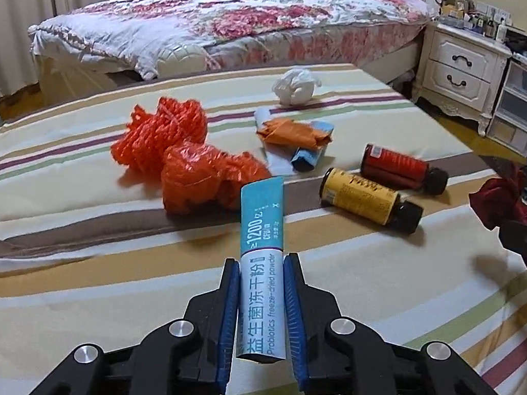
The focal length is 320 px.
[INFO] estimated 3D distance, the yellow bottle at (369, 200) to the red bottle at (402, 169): 2.0 in
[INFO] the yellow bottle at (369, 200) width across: 1.0 in
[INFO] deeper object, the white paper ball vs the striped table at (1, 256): the white paper ball
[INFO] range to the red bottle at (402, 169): 8.7 in
